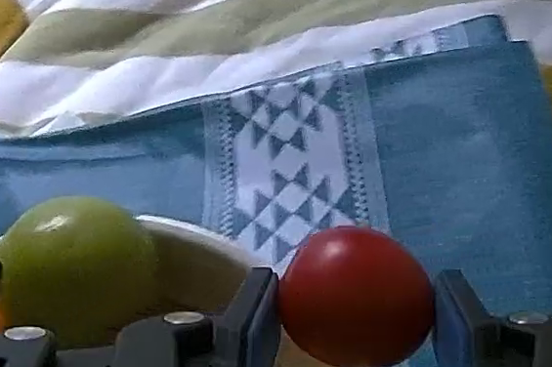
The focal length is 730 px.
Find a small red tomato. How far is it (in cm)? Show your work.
Location: (353, 291)
Opposite edges: (291, 261), (423, 340)
Apparent size = √((423 - 291)² + (340 - 261)²) = 154 px
Actual size ≈ 2.9 cm
Depth = focal length · actual size / apparent size = 730 · 2.9 / 154 = 13.7 cm
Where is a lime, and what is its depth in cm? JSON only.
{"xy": [76, 261], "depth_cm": 20.3}
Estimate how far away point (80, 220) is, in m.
0.21
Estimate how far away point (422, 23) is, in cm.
59.7
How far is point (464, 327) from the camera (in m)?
0.11
